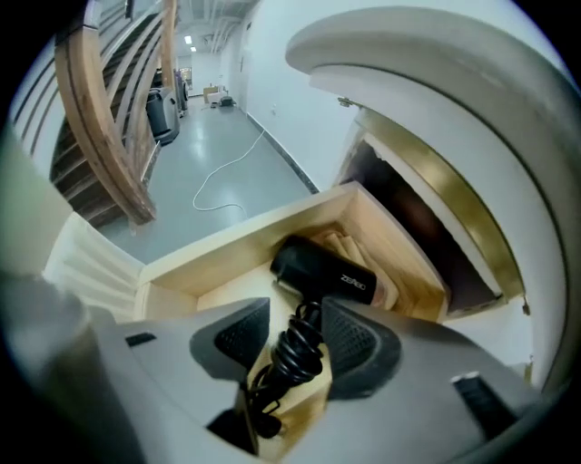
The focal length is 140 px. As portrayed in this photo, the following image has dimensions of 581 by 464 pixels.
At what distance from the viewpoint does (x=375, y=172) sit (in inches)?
8.38

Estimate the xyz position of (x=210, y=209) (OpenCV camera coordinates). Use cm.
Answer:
(-56.1, -13.5, 83.2)

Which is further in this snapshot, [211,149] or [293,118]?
[211,149]

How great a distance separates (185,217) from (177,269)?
0.906 meters

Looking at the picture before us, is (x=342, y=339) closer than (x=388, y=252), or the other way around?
(x=342, y=339)

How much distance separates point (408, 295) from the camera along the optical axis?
18.1 centimetres

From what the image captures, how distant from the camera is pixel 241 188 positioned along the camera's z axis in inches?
38.48

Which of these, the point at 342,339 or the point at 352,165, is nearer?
the point at 342,339

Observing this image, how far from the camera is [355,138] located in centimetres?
14.3

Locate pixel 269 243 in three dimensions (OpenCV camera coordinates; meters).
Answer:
(-0.030, 0.017, 0.164)

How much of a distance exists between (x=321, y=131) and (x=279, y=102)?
68.3 cm

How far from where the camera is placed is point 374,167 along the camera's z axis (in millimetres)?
203

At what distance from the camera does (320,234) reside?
24.7 centimetres

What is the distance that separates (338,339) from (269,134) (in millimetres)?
1751

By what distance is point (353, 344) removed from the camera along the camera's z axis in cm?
6.1

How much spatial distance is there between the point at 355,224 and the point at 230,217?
31.56 inches

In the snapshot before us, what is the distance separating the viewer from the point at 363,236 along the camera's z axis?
22.6 centimetres

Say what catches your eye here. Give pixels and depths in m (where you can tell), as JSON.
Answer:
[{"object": "hair dryer", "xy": [321, 273]}, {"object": "pale wooden drawer", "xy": [227, 245], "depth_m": 0.118}]
